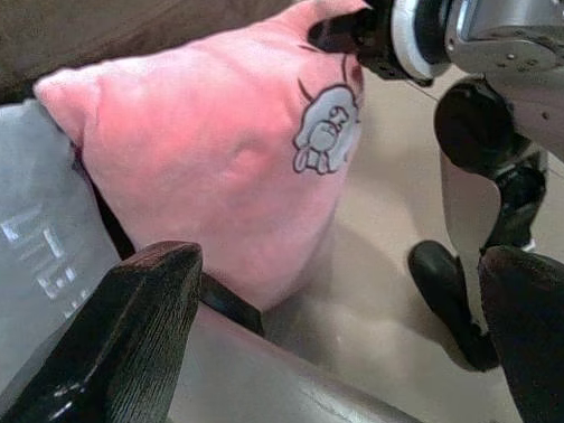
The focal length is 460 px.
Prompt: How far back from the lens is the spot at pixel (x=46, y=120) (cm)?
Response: 27.0 centimeters

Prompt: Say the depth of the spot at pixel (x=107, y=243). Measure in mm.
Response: 355 millimeters

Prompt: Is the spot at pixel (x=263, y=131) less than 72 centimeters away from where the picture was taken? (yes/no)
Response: Yes

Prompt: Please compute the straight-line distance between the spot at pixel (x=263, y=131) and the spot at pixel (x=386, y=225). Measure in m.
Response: 0.400 meters

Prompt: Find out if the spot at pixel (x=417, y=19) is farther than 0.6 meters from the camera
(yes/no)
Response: No

